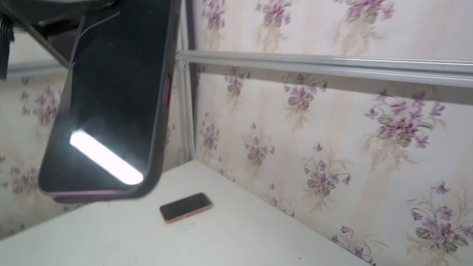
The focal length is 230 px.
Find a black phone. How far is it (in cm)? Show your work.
Location: (196, 203)
Edges: (162, 215), (208, 199)
Apparent size = √((208 - 162)² + (215 - 199)²) = 49 px
True size ≈ 14.7 cm
Distance from the camera = focal length × true size / apparent size = 230 × 14.7 / 49 = 69.0 cm
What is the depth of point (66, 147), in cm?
12.5
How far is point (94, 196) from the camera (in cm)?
10.9
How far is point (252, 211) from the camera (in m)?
0.681
